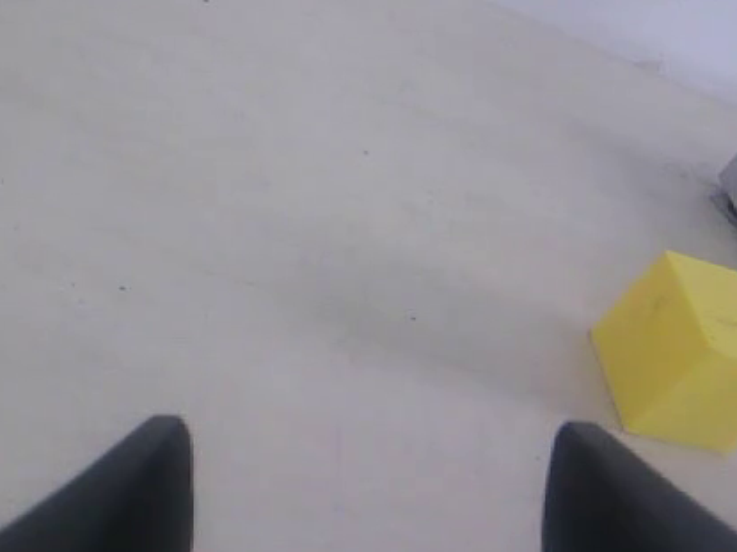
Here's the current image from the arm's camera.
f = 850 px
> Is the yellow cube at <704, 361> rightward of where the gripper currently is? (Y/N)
Y
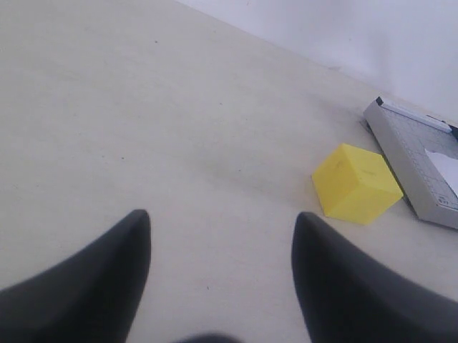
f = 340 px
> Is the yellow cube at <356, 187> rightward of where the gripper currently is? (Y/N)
Y
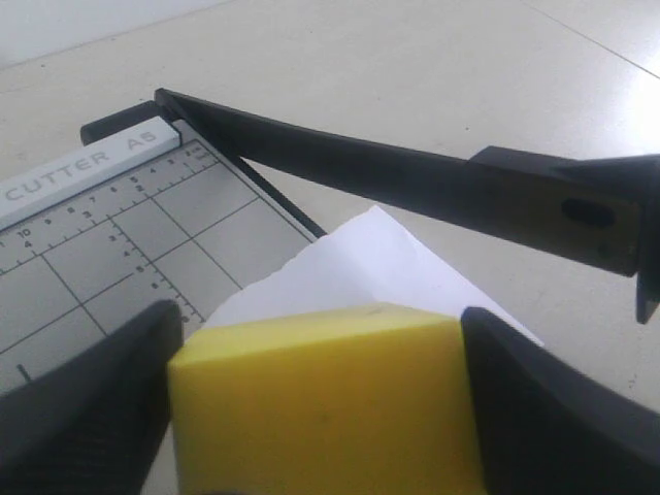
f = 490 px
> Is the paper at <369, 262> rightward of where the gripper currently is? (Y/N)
Y
